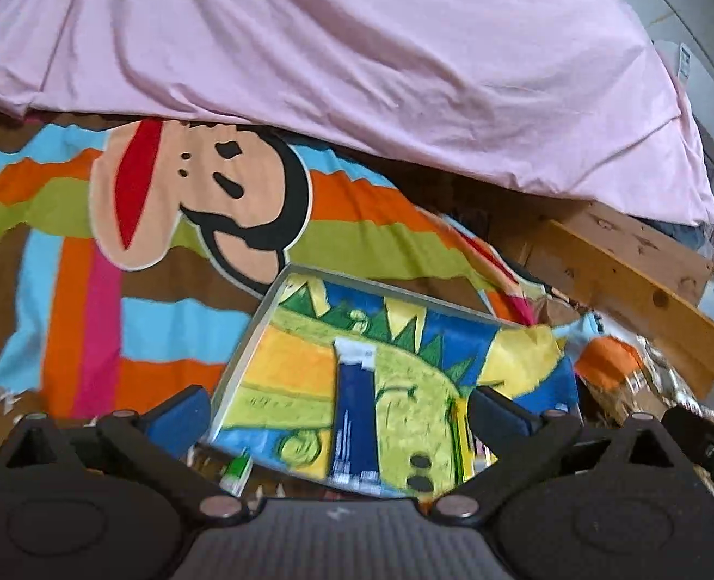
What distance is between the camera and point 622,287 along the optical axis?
0.526 metres

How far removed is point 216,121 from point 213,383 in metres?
0.384

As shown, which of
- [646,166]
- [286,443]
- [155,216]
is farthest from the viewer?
[646,166]

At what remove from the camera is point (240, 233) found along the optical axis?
18.05 inches

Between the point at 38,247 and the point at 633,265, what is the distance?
0.791 m

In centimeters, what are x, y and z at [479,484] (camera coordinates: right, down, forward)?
(2.3, 3.6, 6.7)

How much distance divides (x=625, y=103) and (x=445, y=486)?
717 millimetres

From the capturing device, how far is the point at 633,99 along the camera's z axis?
57.1 centimetres

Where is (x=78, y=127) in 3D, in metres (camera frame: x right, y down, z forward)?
(-0.405, -0.240, 0.453)

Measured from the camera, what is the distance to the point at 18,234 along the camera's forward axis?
1.006 ft

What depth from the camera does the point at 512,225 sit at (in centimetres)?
77.1

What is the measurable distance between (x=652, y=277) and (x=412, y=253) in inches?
15.07

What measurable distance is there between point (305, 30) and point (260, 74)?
4.10 inches

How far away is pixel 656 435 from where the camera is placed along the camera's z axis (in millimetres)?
72

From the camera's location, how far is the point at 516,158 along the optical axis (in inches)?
24.31

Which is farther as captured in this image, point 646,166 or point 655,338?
point 646,166

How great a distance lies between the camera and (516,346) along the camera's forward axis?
0.470 m

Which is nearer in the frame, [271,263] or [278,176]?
[271,263]

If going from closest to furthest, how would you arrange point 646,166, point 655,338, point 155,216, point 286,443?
point 286,443 → point 155,216 → point 655,338 → point 646,166

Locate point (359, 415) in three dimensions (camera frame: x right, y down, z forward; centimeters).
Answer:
(0.3, 11.3, 35.1)

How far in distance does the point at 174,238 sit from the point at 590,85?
0.707 m

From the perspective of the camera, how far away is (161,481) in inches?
2.51

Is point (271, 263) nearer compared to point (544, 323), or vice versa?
point (271, 263)
